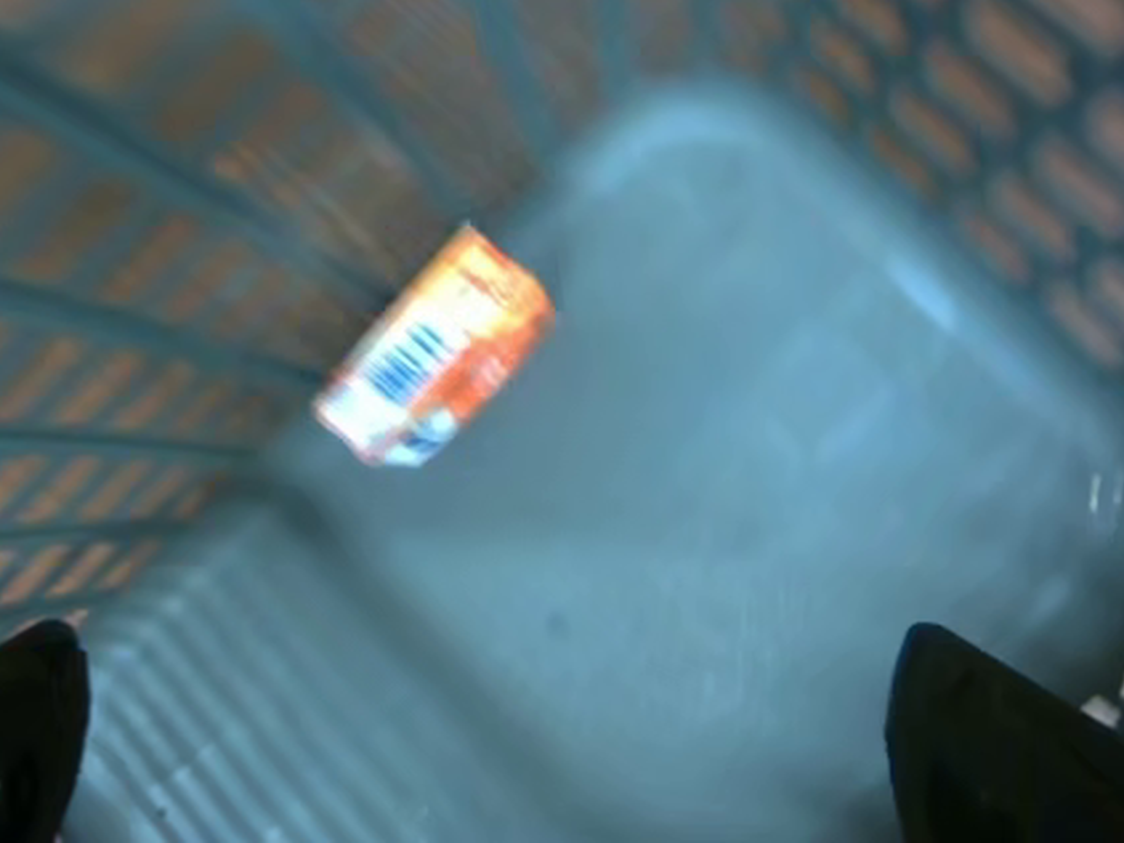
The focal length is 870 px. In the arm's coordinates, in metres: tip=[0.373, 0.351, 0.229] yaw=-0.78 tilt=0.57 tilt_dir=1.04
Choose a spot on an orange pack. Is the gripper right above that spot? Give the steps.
Orange pack: at (450, 341)
Going straight down, the gripper lands at: (565, 521)
Error right in the picture ~ -0.032 m
Error up in the picture ~ 0.056 m
Picture right, in the arm's axes = (cos(yaw), sin(yaw)) = (cos(-0.78), sin(-0.78)) = (0.711, -0.703)
Picture up, in the arm's axes = (-sin(yaw), cos(yaw)) = (0.703, 0.711)
Move = error right * picture right + error up * picture up = -0.032 * (0.711, -0.703) + 0.056 * (0.703, 0.711) = (0.017, 0.062) m
Goal = tip + move = (0.373, 0.351) + (0.017, 0.062) = (0.390, 0.413) m
Length of the move = sqrt(0.017**2 + 0.062**2) = 0.064 m
Lined up (within 0.02 m)? 0.064 >= 0.02, so no
